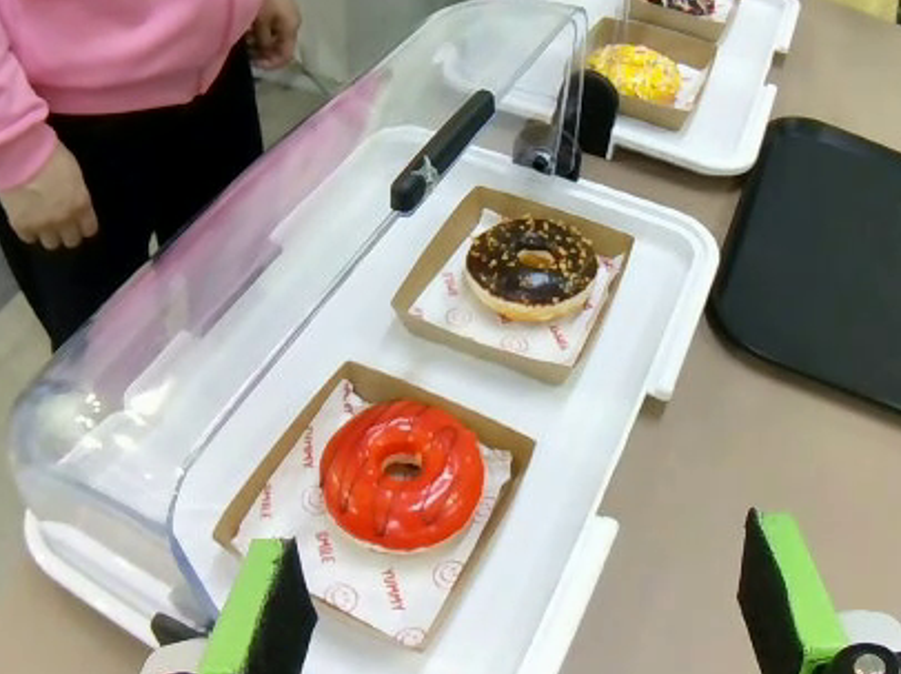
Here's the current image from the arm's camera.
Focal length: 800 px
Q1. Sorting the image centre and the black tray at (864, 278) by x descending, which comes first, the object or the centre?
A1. The object.

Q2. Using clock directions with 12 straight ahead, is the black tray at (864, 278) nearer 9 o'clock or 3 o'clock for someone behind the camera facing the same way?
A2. 3 o'clock.

